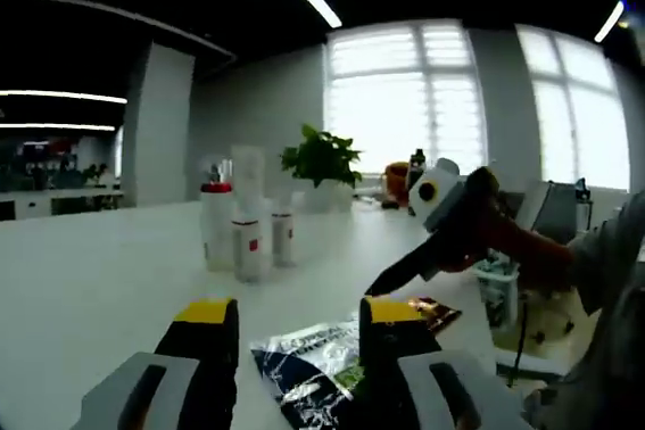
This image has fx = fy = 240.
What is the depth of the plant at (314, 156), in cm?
108.0
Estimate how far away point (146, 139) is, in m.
2.38
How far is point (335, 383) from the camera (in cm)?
12.2
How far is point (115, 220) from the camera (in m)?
0.62
